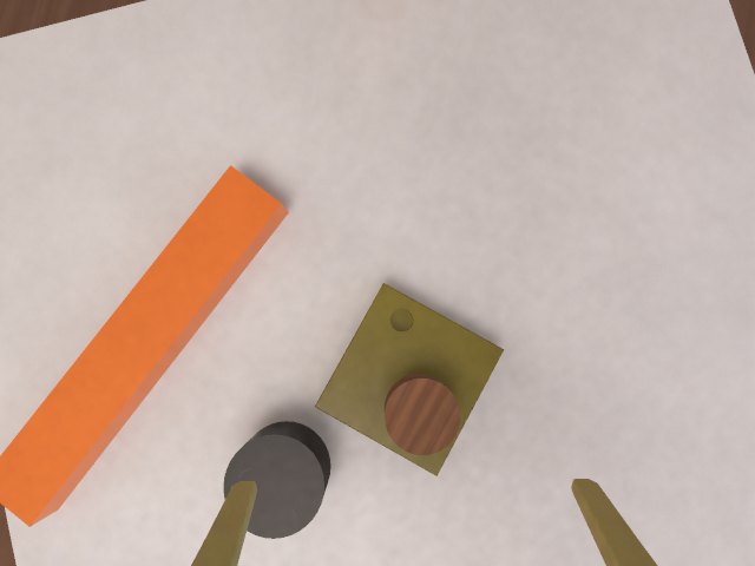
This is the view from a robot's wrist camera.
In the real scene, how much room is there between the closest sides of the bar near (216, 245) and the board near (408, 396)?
56 millimeters.
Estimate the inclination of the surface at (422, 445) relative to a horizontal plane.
0°.
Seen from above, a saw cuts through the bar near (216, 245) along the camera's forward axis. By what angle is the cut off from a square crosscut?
53°.
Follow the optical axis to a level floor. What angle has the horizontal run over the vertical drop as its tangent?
4°.
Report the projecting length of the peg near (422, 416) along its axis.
16 millimeters.
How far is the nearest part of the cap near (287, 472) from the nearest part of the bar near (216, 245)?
50 millimeters.
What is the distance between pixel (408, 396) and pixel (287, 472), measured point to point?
57 millimeters.
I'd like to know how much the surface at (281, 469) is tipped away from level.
0°.
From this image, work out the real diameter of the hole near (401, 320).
10 millimeters.
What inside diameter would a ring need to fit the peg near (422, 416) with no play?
30 millimeters.
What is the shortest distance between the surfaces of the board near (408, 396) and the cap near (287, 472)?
12 millimeters.
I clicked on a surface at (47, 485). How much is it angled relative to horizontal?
0°.
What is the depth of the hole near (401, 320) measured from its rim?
3 millimeters.
